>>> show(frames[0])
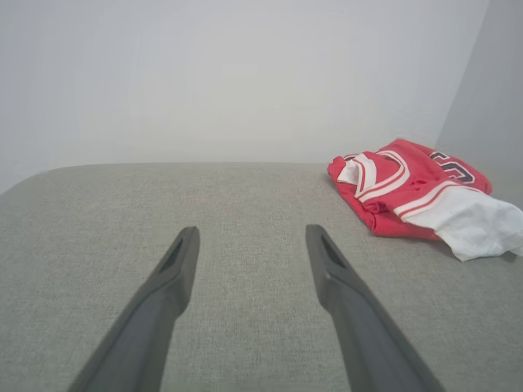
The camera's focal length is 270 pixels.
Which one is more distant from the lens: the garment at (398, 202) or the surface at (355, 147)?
The surface at (355, 147)

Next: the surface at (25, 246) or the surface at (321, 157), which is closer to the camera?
The surface at (25, 246)

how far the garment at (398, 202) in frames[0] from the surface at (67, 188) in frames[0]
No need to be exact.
448 mm

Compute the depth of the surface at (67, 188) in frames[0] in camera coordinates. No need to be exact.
391 mm

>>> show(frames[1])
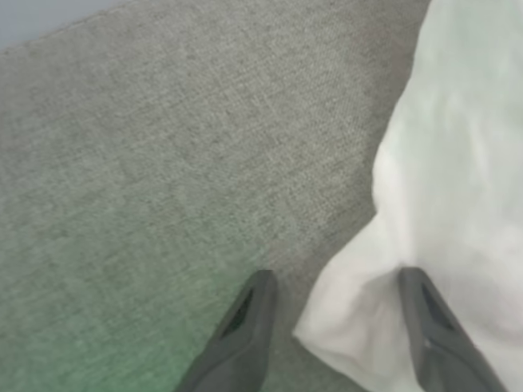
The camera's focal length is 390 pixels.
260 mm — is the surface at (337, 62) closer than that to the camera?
Yep

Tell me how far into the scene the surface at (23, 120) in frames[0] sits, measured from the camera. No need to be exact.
582 mm

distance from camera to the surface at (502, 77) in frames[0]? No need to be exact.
619 mm

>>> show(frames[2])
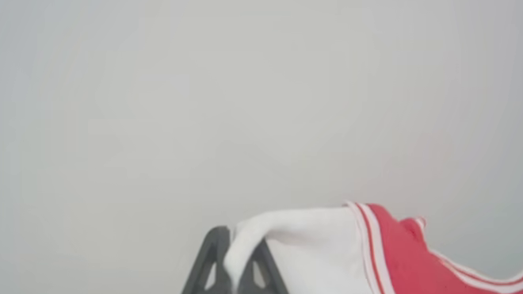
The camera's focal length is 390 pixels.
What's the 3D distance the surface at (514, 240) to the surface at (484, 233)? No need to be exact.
38 mm

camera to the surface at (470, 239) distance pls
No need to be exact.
408 mm

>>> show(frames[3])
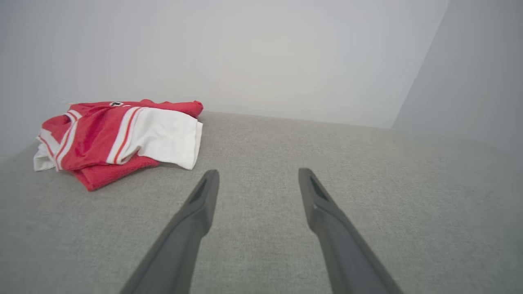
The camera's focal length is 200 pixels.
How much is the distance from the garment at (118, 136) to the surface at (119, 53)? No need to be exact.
461 mm

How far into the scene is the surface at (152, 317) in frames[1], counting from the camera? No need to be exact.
111 mm

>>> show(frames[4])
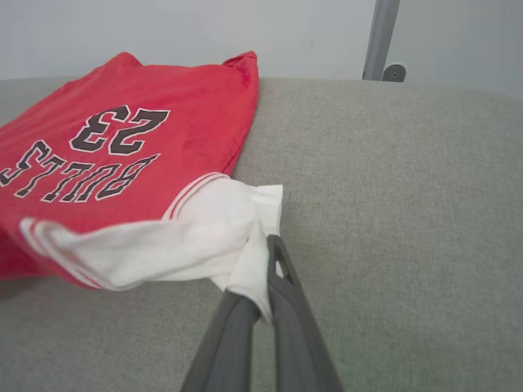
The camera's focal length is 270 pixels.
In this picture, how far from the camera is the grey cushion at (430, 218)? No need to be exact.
223 mm

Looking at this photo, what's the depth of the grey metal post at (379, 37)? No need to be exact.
488 mm

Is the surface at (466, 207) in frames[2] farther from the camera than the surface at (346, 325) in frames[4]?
Yep

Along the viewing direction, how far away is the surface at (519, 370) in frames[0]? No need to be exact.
192 mm

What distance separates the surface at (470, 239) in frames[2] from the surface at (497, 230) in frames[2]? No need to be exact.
34 mm

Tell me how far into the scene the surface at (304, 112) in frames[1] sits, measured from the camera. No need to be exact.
128 mm

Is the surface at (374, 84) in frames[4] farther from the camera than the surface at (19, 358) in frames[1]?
Yep

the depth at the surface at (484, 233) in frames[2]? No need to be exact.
411 mm

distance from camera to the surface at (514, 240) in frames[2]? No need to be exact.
418 mm

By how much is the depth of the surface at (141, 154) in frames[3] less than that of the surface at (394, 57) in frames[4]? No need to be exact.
286 mm

